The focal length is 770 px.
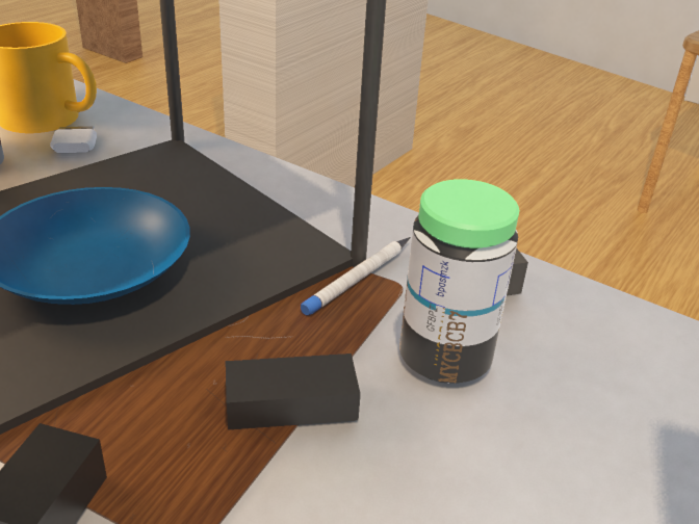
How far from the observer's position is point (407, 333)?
19.43 inches

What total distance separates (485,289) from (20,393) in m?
0.283

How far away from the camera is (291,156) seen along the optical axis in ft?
5.814

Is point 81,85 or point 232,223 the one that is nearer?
point 232,223

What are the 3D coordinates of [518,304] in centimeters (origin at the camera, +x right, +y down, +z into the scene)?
(12.5, 3.1, 57.4)

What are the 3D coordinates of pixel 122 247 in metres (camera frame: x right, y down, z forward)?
(-0.173, -0.011, 0.585)

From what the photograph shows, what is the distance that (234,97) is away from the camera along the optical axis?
1714 millimetres

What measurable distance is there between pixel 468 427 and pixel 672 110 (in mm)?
1643

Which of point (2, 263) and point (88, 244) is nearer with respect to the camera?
point (2, 263)

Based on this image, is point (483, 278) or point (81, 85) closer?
point (483, 278)

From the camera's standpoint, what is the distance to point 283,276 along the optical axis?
1.877ft

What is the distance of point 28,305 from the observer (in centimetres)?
52.9

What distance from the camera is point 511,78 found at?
2.798 m

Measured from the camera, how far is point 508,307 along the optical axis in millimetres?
570

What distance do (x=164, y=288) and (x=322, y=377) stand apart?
155mm

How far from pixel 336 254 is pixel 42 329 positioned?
21.9cm

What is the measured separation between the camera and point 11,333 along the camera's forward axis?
504 millimetres
